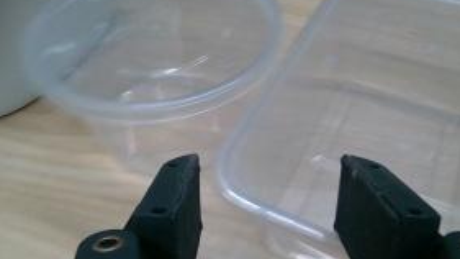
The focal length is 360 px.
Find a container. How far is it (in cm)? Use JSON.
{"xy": [153, 46], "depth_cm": 26.7}
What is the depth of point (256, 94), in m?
0.237
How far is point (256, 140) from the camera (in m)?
0.213
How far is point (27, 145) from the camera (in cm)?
21.1
